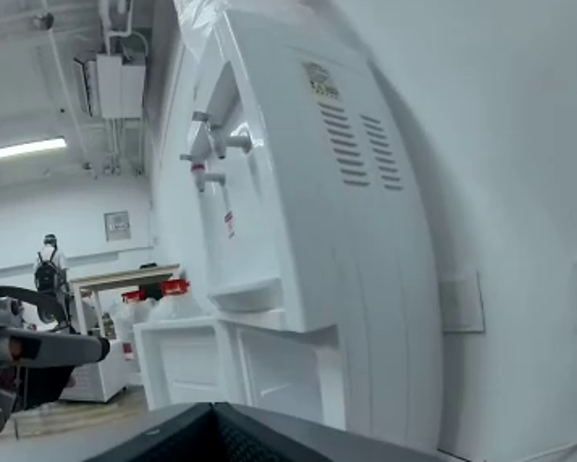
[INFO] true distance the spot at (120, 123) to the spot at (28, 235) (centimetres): 271.1
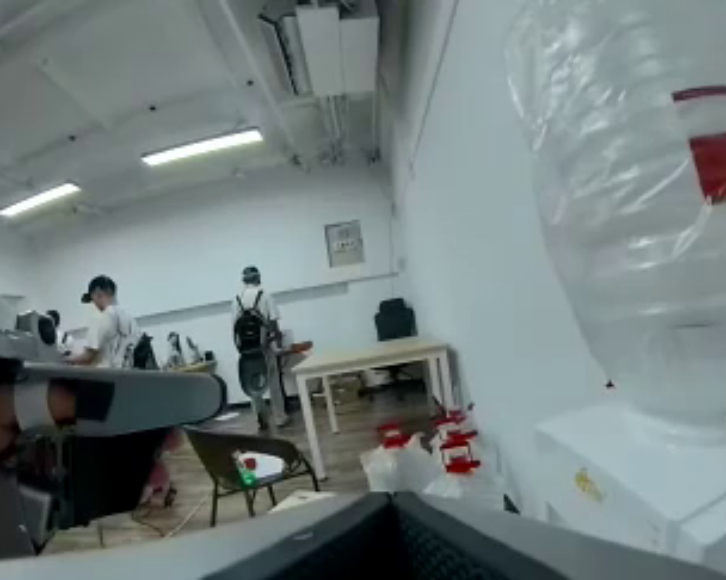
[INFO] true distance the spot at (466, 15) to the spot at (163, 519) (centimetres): 308.6
